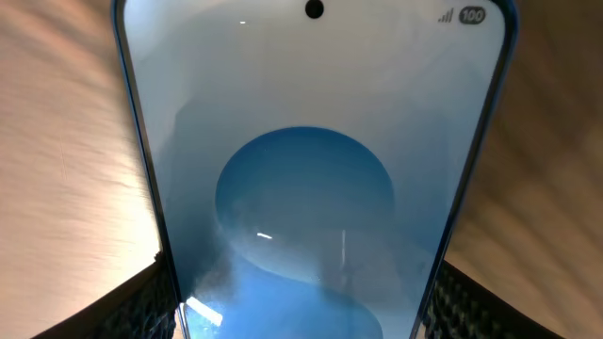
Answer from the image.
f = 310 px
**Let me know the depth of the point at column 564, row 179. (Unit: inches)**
Somewhere near 3.6 inches.

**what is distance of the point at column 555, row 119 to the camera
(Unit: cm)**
Roughly 8.3 centimeters.

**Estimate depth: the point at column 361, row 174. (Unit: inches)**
I'd estimate 2.7 inches.

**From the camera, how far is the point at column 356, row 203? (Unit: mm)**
The camera is 73 millimeters from the point at column 356, row 203.

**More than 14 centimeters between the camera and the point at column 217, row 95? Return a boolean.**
False

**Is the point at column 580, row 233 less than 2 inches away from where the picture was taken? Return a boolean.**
False

